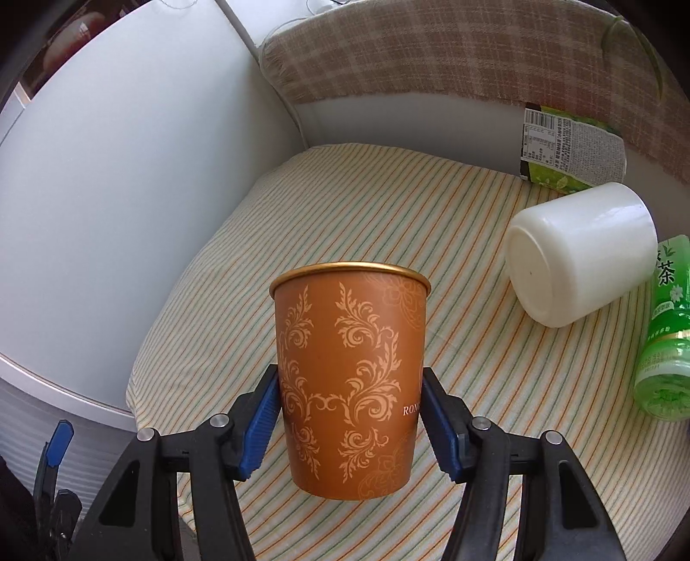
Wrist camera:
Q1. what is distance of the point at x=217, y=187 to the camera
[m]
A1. 0.334 m.

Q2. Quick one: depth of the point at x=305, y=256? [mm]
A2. 234 mm.

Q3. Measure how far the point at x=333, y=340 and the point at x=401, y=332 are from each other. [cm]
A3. 2.2 cm.

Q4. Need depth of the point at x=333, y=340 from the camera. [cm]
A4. 8.0 cm.

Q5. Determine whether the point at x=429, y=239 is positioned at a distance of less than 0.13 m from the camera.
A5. No.

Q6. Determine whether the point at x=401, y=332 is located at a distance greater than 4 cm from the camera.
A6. Yes.

